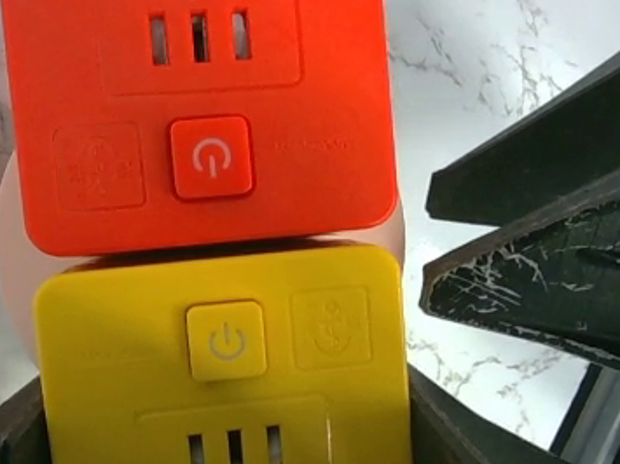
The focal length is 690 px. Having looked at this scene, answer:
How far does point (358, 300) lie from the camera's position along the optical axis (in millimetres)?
110

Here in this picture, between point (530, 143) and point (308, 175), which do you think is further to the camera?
point (530, 143)

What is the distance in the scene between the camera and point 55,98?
0.102 meters

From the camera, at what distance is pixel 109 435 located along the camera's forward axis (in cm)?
10.3

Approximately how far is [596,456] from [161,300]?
305mm

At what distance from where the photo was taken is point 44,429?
0.341ft

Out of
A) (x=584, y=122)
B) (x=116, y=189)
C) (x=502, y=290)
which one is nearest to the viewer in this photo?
(x=116, y=189)

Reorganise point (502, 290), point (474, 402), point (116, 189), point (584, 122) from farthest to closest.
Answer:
point (474, 402) > point (584, 122) > point (502, 290) > point (116, 189)

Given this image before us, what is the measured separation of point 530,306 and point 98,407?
98 mm

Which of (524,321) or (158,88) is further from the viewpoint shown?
(524,321)

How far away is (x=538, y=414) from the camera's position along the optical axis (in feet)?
1.042

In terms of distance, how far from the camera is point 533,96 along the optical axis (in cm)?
30.7

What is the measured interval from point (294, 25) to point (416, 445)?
0.236 feet

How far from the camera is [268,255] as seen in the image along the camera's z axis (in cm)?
10.7

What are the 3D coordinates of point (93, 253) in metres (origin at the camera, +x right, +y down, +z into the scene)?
(-0.033, 0.003, 0.102)

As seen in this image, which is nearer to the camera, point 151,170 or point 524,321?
point 151,170

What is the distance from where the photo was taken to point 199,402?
10.5cm

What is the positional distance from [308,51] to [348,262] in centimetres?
3.3

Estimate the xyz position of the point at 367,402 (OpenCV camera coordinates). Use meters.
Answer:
(0.009, 0.028, 0.111)

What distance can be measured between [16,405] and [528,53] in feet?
0.864

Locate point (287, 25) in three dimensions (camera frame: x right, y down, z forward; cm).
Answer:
(-0.4, -3.2, 10.9)

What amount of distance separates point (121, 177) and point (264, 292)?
0.028 metres

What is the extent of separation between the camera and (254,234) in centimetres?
10.7
